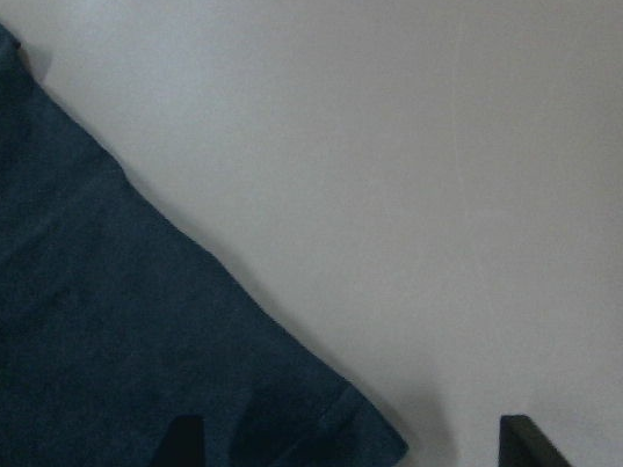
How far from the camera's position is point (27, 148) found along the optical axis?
21.4 cm

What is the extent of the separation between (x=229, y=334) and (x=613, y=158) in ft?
0.535

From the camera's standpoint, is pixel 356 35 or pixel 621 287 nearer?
pixel 621 287

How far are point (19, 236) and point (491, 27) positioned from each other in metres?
0.213

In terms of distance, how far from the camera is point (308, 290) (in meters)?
0.205

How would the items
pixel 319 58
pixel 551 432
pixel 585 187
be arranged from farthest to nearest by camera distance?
pixel 319 58
pixel 585 187
pixel 551 432

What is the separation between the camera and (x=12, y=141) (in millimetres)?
213

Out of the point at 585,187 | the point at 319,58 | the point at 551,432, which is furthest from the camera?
the point at 319,58

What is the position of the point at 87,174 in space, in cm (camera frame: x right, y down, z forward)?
(-8.9, -2.4, 21.3)

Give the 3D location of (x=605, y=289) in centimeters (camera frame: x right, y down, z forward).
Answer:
(10.7, 2.0, 19.5)

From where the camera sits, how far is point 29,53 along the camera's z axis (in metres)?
0.238

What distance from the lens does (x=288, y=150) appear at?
22.6 cm

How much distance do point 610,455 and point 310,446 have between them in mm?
99

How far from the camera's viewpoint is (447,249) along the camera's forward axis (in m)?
0.205

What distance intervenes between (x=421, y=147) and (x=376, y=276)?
58mm

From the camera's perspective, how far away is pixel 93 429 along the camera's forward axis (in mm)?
180

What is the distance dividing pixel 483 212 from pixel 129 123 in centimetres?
15.2

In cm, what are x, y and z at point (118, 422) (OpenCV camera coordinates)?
(-6.5, 6.4, 18.1)

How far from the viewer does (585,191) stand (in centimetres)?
20.9

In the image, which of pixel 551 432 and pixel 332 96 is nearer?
pixel 551 432

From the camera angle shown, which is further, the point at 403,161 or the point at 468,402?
the point at 403,161

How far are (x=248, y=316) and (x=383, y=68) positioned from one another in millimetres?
123

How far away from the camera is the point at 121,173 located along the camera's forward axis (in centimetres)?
21.5
